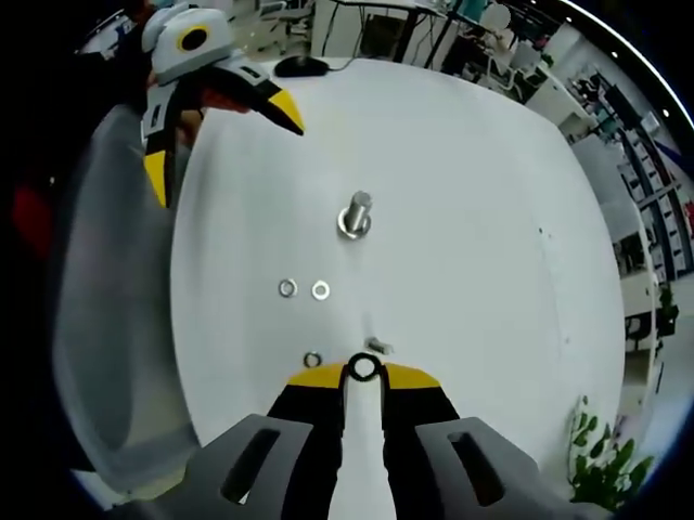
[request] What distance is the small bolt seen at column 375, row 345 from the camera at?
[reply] Approx. 8.0 inches
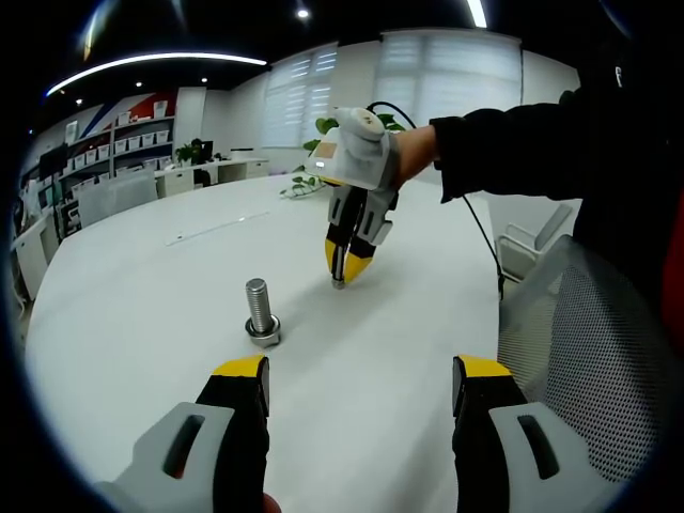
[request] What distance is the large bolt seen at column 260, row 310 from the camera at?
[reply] Approx. 7.2 inches
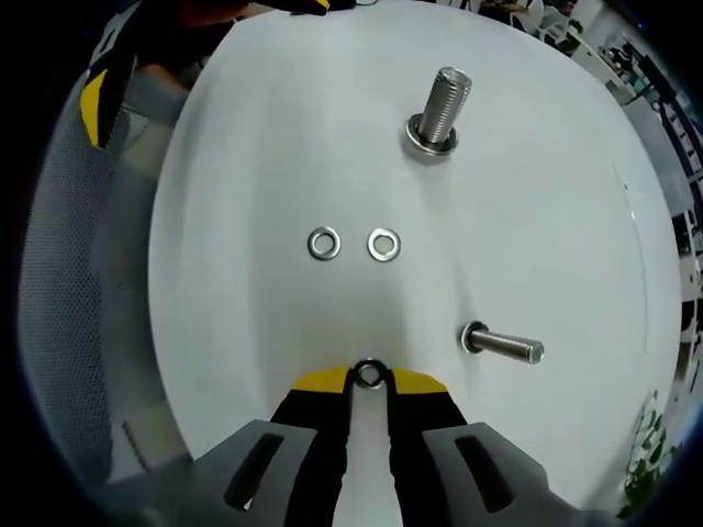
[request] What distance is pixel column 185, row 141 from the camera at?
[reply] Approx. 5.8 inches
